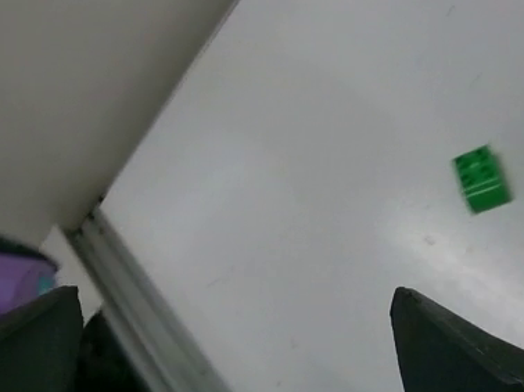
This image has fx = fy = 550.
Input: which way to nudge the arm for the green lego at (483, 180), left or right
Output: Right.
Input: fingertips to the green lego at (483, 180), forward component along the approach axis only?
Output: Approx. 23.1cm.
